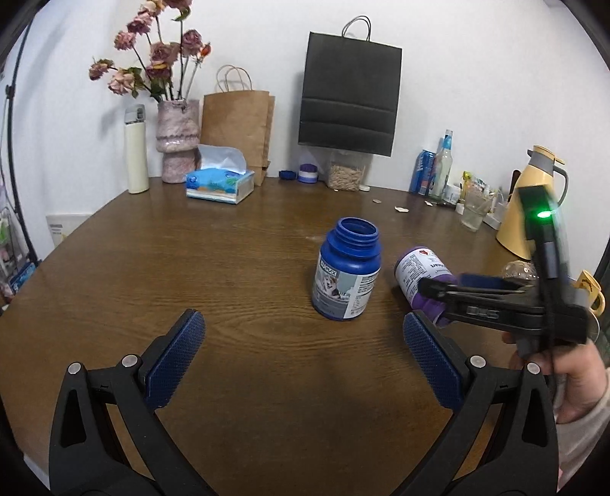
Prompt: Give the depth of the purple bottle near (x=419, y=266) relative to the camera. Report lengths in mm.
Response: Approximately 246 millimeters.

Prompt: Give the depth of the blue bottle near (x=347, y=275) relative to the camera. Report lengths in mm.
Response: Approximately 206 millimeters.

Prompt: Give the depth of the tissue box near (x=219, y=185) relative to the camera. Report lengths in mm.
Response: Approximately 455 millimeters.

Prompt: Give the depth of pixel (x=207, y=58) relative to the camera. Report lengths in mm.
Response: Approximately 483 millimeters.

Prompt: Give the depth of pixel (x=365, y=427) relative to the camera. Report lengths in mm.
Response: Approximately 136 millimeters.

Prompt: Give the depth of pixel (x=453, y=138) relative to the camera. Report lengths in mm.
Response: Approximately 670 millimeters.

